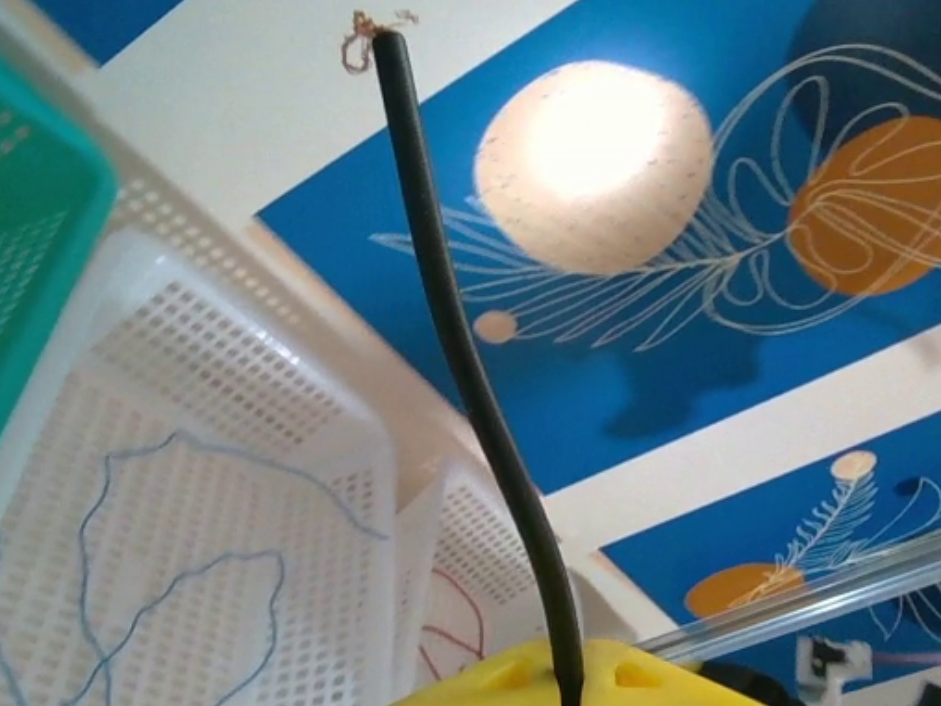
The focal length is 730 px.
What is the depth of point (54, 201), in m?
0.433
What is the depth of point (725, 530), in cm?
88.1
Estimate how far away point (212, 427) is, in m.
0.558
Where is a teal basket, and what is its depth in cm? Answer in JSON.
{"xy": [39, 178], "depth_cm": 43.5}
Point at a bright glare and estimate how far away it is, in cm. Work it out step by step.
Pixel: (601, 130)
Endpoints: (528, 144), (666, 116)
Size in the image = √((666 - 528)² + (144 - 116)²) = 141 px
True size ≈ 9.8 cm
Distance = focal length · true size / size in the image = 730 · 9.8 / 141 = 50.7 cm
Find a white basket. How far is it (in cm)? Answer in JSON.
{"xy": [173, 354], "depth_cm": 51.1}
